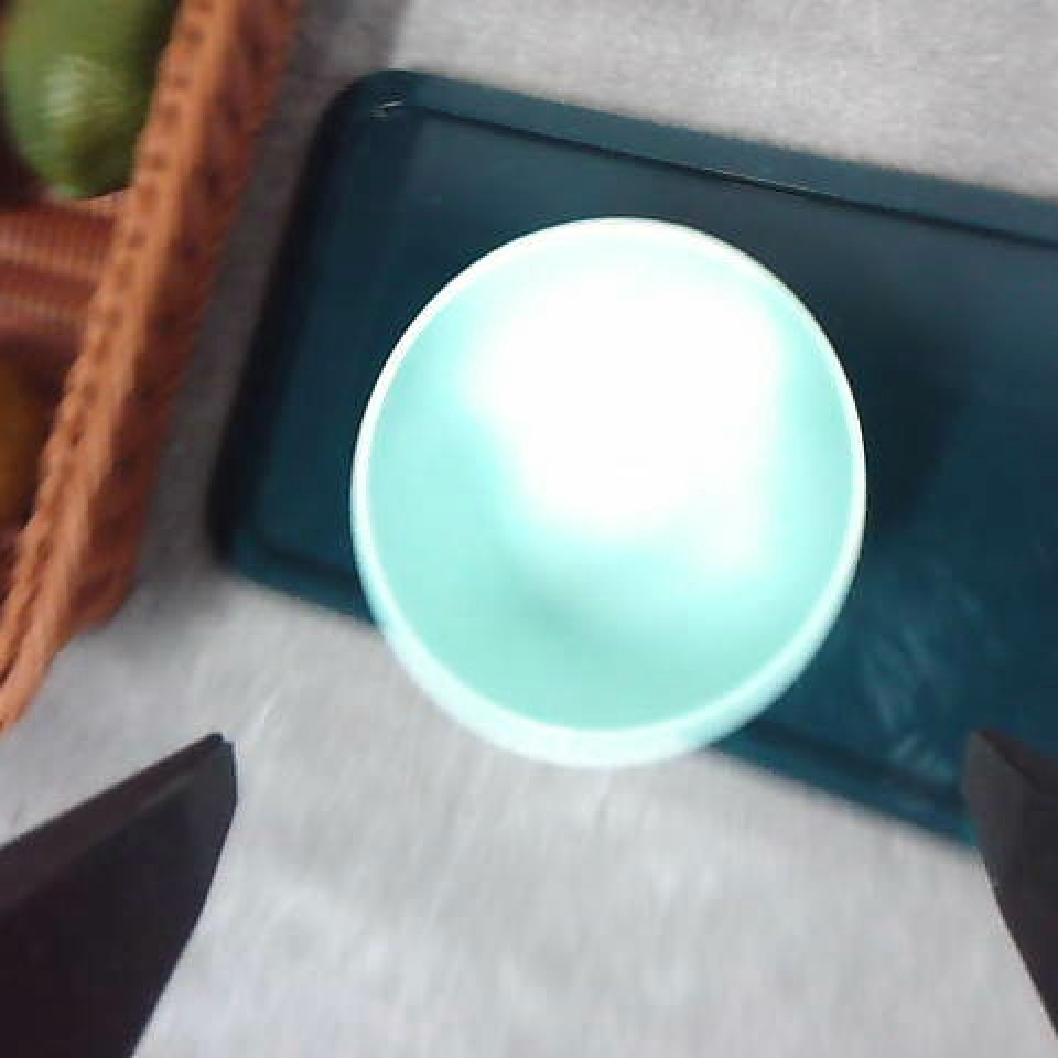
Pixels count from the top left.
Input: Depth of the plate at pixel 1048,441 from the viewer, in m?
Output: 0.254
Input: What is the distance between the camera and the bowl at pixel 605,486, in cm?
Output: 27.6
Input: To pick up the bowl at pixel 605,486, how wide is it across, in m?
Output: 0.120
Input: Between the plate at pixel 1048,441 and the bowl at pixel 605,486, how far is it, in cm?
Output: 11.5
